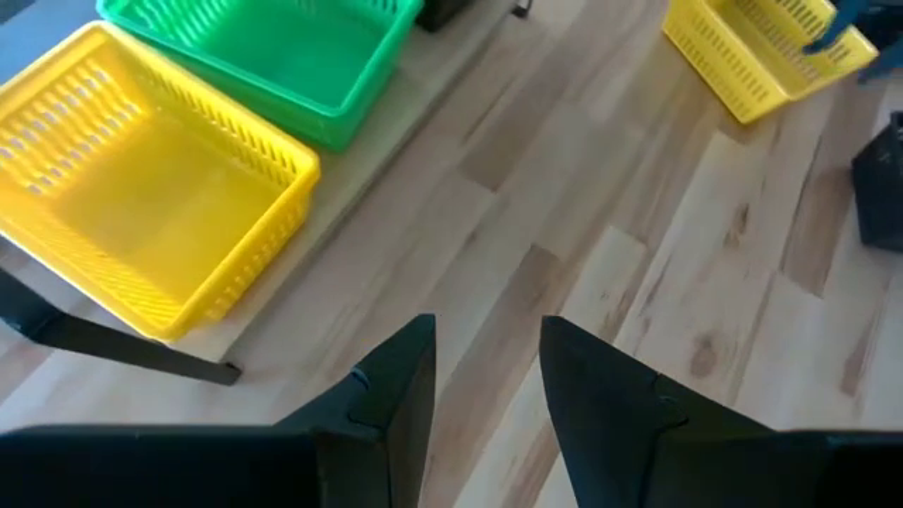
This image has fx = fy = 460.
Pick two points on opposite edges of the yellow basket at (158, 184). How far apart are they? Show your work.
Physical size ≈ 11.8 cm
Opposite edges: (70, 281), (198, 81)
Apparent size = √((198 - 70)² + (281 - 81)²) = 237 px
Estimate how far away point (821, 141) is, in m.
0.42
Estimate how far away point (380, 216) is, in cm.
34.7
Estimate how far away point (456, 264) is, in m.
0.34
